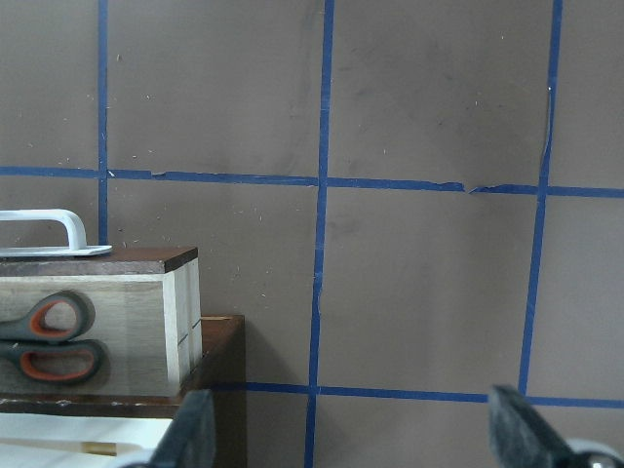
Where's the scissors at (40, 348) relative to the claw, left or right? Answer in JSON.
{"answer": "left"}
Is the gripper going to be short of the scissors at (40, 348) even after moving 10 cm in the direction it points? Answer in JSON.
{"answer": true}
